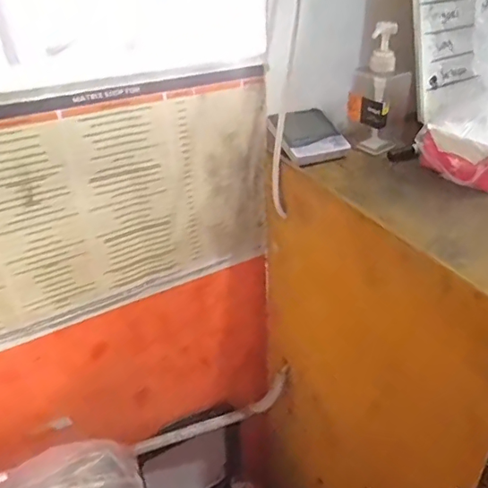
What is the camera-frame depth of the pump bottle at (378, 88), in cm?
73.8
